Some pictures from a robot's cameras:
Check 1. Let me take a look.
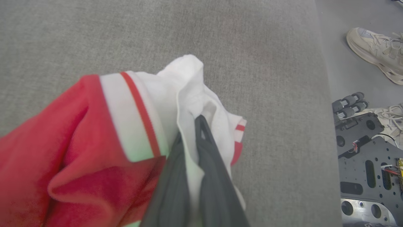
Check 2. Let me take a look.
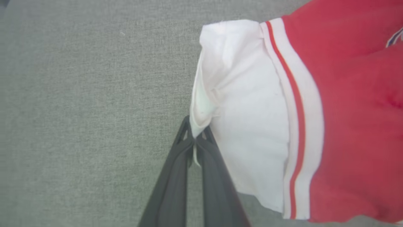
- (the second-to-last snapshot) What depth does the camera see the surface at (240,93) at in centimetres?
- 13.2 cm.
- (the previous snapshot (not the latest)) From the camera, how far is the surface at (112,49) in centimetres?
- 12.5 cm.
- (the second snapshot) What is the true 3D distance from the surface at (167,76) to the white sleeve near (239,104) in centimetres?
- 6.5 cm.
